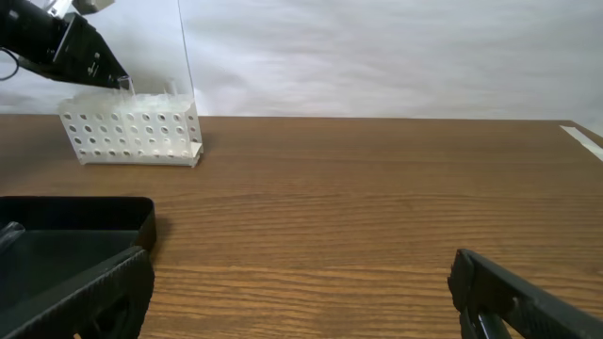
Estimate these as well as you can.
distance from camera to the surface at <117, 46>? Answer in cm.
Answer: 55.2 centimeters
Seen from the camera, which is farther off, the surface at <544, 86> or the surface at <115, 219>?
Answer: the surface at <544, 86>
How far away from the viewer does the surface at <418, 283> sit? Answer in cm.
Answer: 29.3 centimeters
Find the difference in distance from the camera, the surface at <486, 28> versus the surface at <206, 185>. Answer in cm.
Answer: 10.8 centimeters
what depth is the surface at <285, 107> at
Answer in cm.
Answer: 62.0 centimeters
